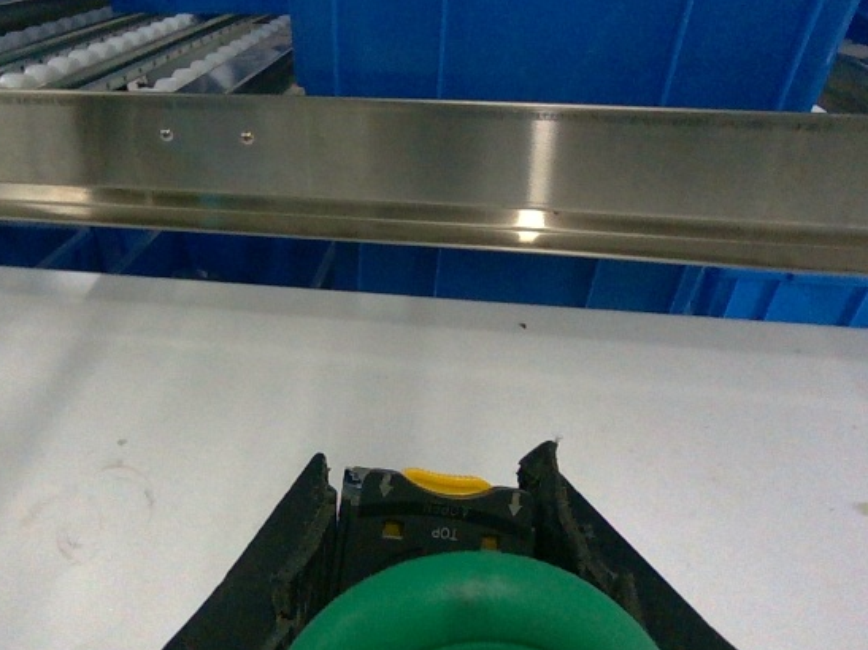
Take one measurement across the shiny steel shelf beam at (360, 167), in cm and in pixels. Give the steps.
Real size ≈ 9.4 cm
Edge pixels: (358, 238), (363, 101)
Size in the image = √((363 − 358)² + (238 − 101)²) = 137 px
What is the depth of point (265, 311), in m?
0.52
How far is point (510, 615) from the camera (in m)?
0.06
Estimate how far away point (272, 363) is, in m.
0.47
